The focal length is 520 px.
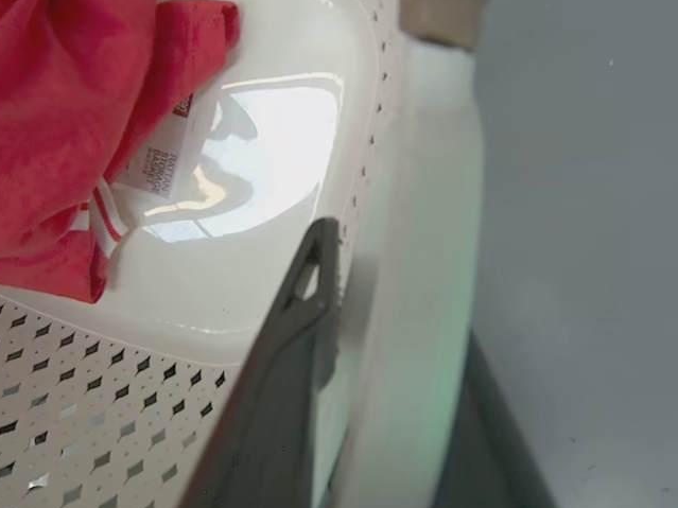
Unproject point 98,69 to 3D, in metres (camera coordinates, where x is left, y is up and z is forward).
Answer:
(0.092, 0.070, 0.196)

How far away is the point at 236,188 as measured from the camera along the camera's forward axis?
9.59 inches

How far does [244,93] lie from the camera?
0.234 metres

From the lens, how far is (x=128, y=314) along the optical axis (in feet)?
0.835

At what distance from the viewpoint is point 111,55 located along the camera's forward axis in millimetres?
196

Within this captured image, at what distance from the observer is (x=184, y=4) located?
0.213 metres

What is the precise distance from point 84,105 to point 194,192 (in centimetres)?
6.4

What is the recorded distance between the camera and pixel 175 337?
0.838 ft

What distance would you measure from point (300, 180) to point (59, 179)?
9.7cm

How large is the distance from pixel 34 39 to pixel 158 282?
0.383 ft

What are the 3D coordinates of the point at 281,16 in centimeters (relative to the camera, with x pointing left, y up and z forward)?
(2.5, 10.4, 22.2)

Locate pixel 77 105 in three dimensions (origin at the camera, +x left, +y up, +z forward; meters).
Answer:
(0.096, 0.055, 0.191)

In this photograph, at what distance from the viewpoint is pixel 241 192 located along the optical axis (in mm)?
244

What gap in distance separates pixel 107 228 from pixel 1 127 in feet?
0.227

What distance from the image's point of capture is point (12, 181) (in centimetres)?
18.9

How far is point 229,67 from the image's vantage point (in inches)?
9.09
